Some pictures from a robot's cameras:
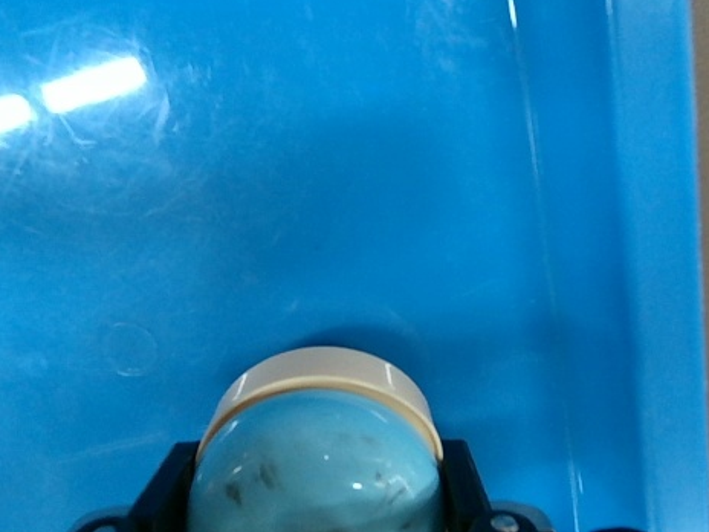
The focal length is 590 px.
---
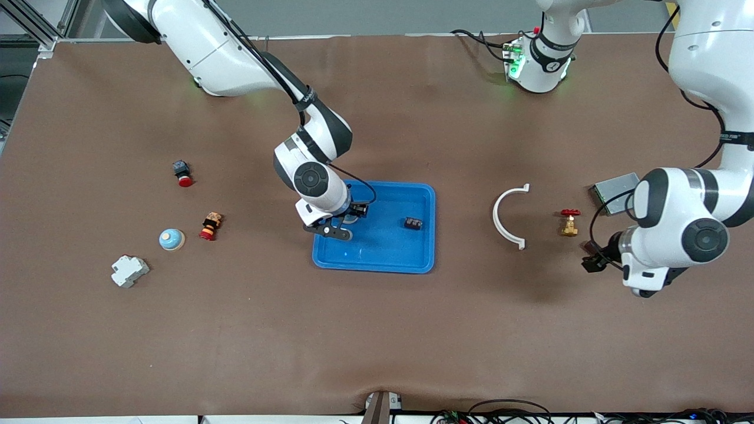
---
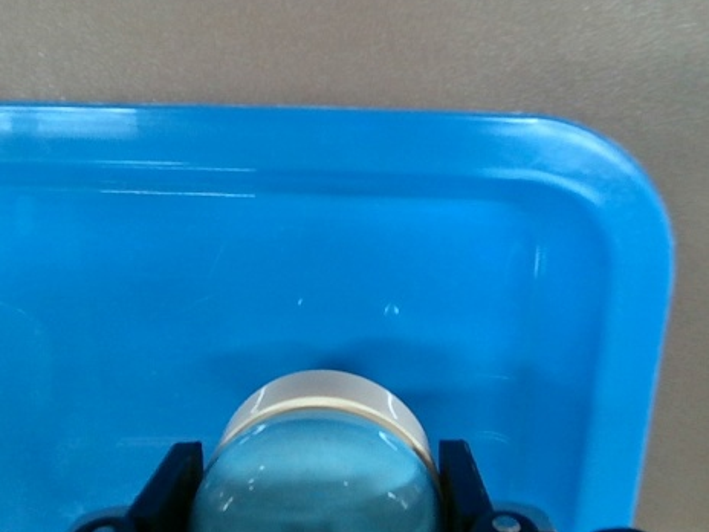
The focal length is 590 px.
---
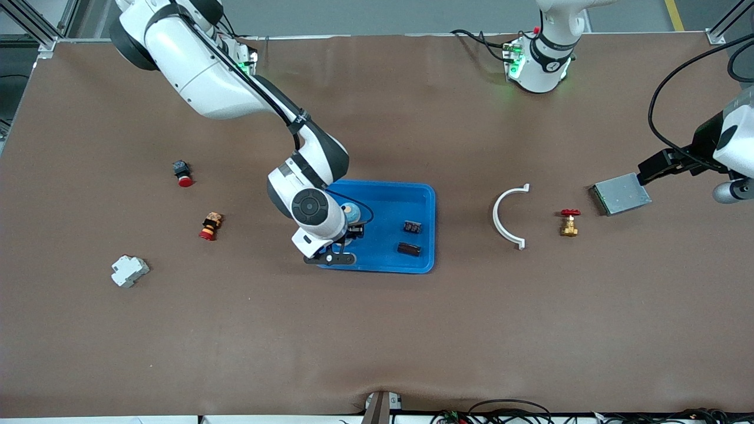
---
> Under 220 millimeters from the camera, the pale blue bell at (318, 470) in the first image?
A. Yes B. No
A
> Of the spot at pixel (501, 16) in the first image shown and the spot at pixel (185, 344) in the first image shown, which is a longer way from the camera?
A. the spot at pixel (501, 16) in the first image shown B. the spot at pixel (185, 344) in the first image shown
B
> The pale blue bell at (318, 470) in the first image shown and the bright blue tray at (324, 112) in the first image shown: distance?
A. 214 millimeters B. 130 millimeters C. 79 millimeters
C
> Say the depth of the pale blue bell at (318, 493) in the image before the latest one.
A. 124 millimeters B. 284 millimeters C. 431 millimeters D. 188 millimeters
A
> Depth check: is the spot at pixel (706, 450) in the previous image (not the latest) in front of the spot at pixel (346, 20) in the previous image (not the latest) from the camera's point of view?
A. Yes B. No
B
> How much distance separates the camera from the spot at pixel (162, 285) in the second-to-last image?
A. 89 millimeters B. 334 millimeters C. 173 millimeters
C
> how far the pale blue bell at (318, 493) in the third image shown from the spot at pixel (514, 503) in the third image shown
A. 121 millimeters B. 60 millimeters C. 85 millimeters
C
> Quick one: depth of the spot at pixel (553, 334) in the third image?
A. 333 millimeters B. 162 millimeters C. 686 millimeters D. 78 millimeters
B
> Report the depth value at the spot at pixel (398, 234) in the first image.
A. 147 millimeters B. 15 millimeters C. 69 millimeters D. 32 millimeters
A
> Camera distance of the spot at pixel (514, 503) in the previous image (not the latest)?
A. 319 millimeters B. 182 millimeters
B
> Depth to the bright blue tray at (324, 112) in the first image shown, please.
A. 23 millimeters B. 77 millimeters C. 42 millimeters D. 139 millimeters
D
